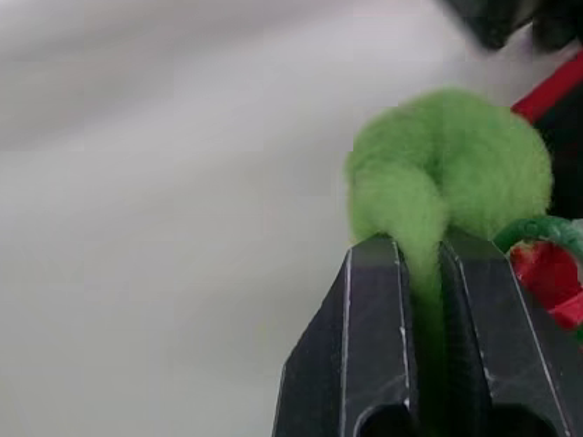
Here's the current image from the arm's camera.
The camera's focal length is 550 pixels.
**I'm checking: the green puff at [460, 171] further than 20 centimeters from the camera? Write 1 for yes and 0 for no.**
0

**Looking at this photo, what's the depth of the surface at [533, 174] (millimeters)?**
The camera is 96 millimeters from the surface at [533, 174].

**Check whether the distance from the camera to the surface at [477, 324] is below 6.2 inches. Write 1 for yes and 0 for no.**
1

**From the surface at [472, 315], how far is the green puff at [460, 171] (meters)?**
About 0.040 meters.

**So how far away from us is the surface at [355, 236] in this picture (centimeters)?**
The surface at [355, 236] sits about 10.0 centimeters away.

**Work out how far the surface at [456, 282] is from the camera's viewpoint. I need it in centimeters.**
The camera is 7.1 centimeters from the surface at [456, 282].

